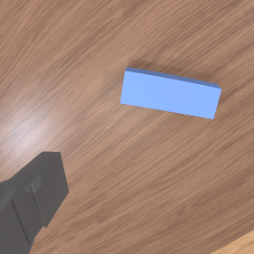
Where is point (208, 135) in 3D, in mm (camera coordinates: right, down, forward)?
(103, 10, 311)

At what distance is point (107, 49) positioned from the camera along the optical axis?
28.0cm

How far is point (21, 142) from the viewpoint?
34.1 cm

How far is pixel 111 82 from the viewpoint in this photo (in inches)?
11.63

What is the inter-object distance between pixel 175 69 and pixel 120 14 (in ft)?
0.291

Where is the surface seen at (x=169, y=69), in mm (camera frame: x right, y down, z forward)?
(47, -66, 282)

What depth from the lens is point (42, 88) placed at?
0.306 m

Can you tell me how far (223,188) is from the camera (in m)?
0.343

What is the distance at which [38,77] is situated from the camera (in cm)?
30.1

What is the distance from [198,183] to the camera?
342 mm

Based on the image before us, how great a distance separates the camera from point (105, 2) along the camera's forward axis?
25.9cm

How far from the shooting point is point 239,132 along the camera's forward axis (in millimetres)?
305

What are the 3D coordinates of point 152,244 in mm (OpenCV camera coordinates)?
(38, 200, 402)
